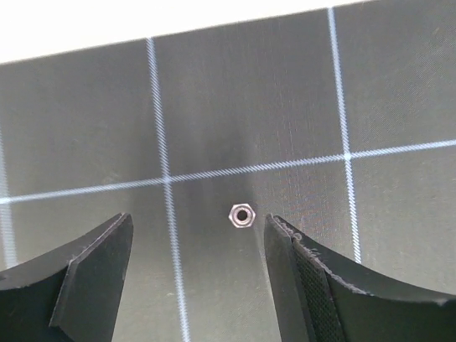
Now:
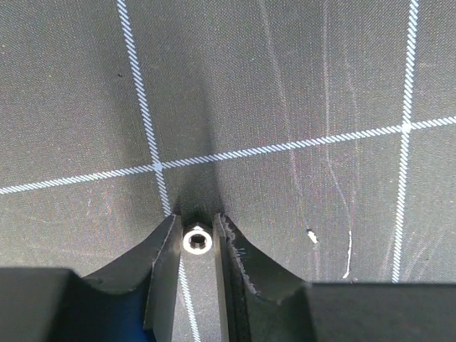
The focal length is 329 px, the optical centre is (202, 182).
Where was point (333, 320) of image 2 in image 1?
on the gripper
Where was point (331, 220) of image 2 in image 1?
out of view
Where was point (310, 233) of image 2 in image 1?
out of view
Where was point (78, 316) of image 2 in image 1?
on the gripper
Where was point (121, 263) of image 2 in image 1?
on the gripper
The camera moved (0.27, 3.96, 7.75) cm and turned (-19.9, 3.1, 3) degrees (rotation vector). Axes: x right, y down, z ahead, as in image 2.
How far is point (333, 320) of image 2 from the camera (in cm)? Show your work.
Same point in image 1: it moves with the camera, so can't triangulate
Depth by eye ~ 3.2 cm
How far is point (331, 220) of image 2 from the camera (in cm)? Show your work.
Same point in image 1: out of view, so can't triangulate
Depth by eye ~ 15.1 cm
